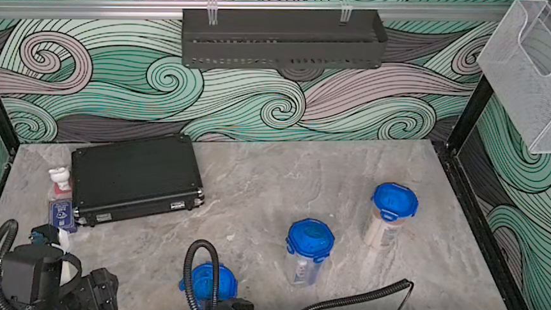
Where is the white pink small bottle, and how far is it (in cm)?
(59, 195), 112.4 cm
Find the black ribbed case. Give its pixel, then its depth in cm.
(162, 176), 106.6 cm
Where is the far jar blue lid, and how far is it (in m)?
(395, 202), 0.936 m
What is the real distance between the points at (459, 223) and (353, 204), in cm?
24.2
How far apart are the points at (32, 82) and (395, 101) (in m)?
0.908
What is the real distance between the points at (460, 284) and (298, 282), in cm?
34.2
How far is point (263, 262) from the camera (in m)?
1.018
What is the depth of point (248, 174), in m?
1.173
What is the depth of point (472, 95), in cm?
115.1
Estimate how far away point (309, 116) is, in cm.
121.8
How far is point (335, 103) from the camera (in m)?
1.187
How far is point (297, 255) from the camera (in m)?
0.866
